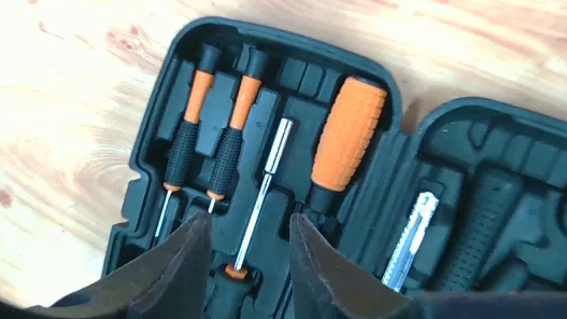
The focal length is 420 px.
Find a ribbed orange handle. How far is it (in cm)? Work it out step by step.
Position in the image: (355, 111)
Endpoints: (327, 187), (366, 83)
Size in the image = sqrt((366 - 327)**2 + (187 - 83)**2) = 111 px
Actual size ~ 6.1 cm
Depth = focal length * actual size / size in the image = 420 * 6.1 / 111 = 23.1 cm
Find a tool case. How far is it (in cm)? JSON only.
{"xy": [521, 179], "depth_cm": 22.3}
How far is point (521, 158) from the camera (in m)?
0.23
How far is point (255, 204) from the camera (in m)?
0.26
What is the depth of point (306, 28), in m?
0.26
